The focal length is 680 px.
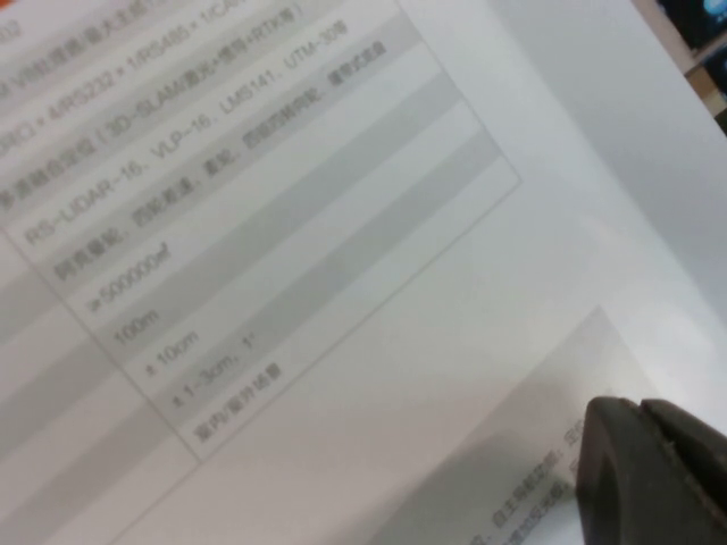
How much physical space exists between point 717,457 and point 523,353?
47mm

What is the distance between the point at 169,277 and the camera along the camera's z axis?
0.115 m

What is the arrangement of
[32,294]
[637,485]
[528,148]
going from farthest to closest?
1. [528,148]
2. [32,294]
3. [637,485]

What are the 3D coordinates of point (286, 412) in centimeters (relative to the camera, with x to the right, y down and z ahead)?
(-1.2, 2.2, 11.8)

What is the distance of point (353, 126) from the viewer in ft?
0.428

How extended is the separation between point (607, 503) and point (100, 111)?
10.0 cm

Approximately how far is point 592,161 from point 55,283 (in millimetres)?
108

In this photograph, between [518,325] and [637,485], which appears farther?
[518,325]

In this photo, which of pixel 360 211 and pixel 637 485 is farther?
pixel 360 211

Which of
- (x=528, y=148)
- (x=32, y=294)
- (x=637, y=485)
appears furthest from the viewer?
(x=528, y=148)

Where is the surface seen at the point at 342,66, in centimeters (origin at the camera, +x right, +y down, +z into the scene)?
(-0.3, -4.1, 13.2)

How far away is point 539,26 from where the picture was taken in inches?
5.78

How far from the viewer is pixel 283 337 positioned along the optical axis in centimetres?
12.0

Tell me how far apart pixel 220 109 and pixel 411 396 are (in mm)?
62

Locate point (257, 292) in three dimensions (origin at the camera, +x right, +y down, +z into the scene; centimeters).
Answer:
(-1.8, 0.2, 12.0)

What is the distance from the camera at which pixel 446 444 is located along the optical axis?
0.413 ft

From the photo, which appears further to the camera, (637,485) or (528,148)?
(528,148)

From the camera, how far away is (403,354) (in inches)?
4.97

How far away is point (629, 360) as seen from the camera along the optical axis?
142mm

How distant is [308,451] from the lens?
118mm

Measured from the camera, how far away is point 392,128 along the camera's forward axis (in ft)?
0.437

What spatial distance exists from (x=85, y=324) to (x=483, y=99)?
0.288 feet

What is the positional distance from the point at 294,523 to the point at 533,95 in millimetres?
97
